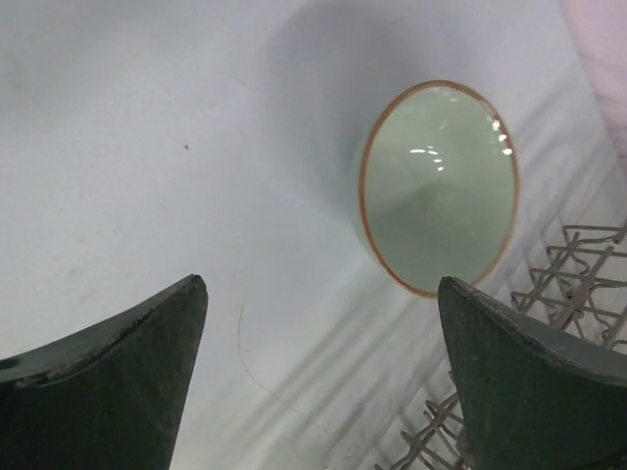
How far away does point (582, 147) sit from the point where this was shot (mm)? 394 mm.
Point to a pale green bowl. (435, 186)
depth of point (181, 238)
Report lengths in mm. 228 mm.
